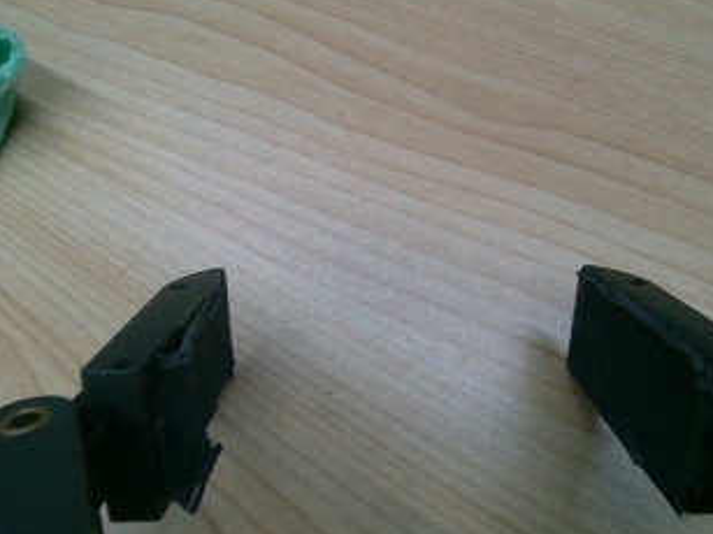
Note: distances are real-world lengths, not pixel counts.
The distance from pixel x=198, y=40 to pixel x=80, y=233 is 7 centimeters.
Between pixel x=570, y=514 and pixel x=674, y=191, the greater distance from the camera belongs to pixel x=674, y=191.
Between pixel x=80, y=233 and pixel x=224, y=291, the nearer to the camera turns out to be pixel x=224, y=291.
